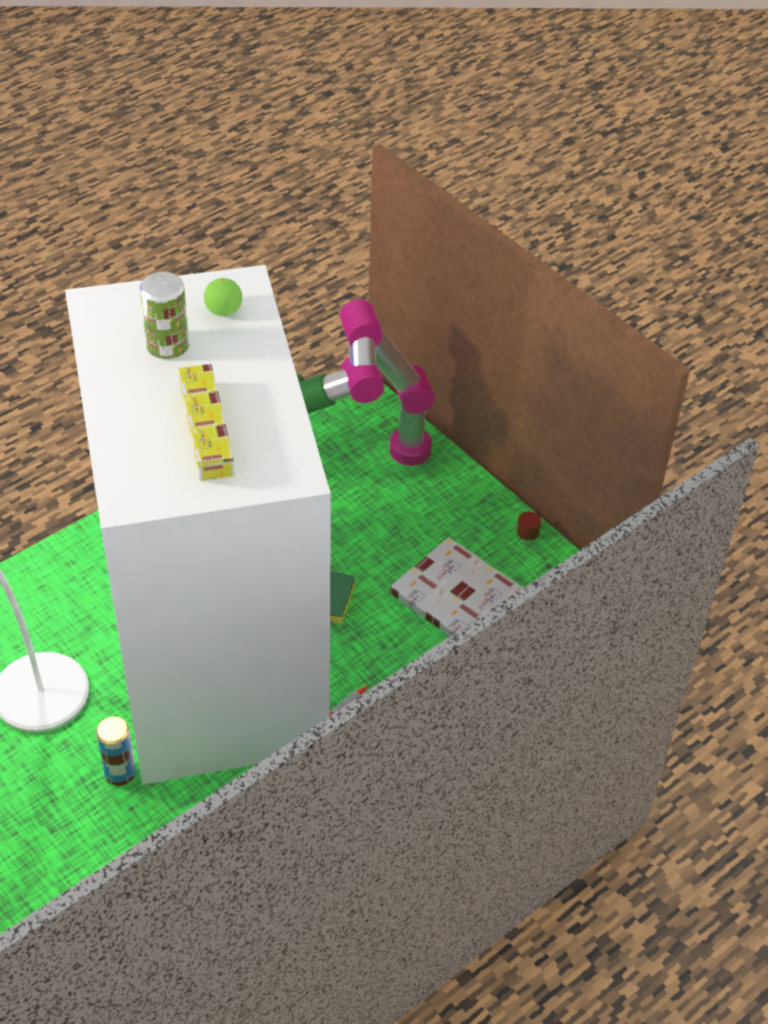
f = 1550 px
Question: Estimate, in the real 3D scene, the distance from the can located at x=164, y=315 to the cylinder located at x=528, y=525.
Answer: roughly 0.97 m

Question: Distance from camera: which is greater, point x=117, y=686 or the box located at x=206, y=422?
Answer: Point x=117, y=686, by depth.

Question: depth from camera for the book located at x=452, y=587
Answer: It's roughly 2.88 m from the lens.

Question: From this vantage point, how far off is the cylinder located at x=528, y=525?
Answer: 2.97 m from the camera.

Question: Measure how far the box located at x=206, y=422 and point x=16, y=687 are from each other.
Answer: 0.77 m

